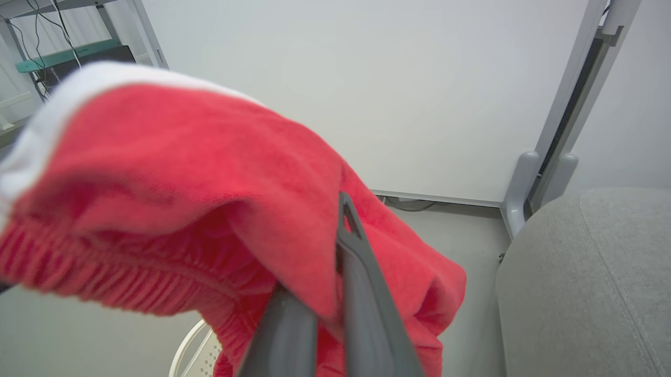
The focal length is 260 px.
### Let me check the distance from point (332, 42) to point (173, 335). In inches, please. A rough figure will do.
~29 inches

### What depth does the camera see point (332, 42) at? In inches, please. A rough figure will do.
~22 inches

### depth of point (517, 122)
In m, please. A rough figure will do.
~0.54 meters

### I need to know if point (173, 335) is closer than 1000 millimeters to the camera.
yes

